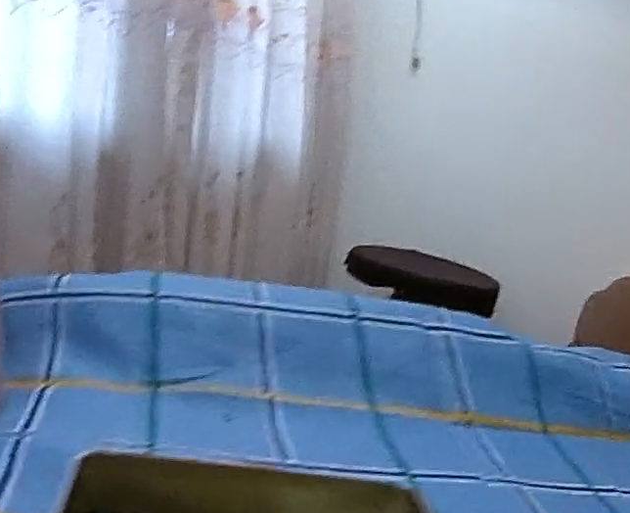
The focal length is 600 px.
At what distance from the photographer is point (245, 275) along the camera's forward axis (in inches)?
82.39

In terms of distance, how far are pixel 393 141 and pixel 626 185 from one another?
1.059 meters

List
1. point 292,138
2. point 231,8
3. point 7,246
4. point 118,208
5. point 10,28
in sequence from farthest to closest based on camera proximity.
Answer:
point 292,138, point 231,8, point 118,208, point 7,246, point 10,28

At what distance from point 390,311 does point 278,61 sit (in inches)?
71.18

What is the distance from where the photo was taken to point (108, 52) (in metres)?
1.300

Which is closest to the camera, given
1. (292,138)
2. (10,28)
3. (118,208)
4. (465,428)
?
(465,428)

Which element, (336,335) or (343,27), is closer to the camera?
(336,335)

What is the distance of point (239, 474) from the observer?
0.771 feet

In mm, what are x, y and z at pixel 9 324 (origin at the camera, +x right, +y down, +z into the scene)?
(-226, 44, 403)

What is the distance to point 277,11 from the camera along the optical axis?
2058mm

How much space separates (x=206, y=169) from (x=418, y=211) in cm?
122.3

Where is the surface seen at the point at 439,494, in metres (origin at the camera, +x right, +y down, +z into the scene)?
(0.078, 0.133, 0.329)

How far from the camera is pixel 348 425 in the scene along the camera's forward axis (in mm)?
392

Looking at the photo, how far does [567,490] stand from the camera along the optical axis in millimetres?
368

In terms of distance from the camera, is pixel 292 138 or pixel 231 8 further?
pixel 292 138

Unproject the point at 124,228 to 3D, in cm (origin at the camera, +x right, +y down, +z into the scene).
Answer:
(-45.3, -7.7, 140.8)

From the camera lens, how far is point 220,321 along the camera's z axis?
43.4 centimetres

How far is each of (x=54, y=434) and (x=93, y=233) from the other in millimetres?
1105

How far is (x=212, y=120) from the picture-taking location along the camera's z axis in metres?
1.701

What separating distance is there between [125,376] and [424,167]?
7.902 feet

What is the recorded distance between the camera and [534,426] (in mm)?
452

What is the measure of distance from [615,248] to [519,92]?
2.480ft

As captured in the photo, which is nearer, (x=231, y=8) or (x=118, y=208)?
(x=118, y=208)
